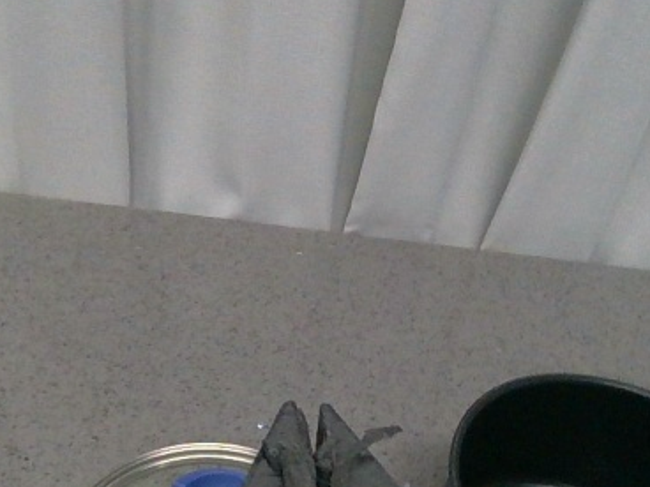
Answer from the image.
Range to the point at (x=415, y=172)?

Approximately 62.0 cm

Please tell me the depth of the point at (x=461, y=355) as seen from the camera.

Approximately 53.4 cm

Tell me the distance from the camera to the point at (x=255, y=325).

Approximately 52.4 cm

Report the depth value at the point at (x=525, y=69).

Approximately 59.1 cm

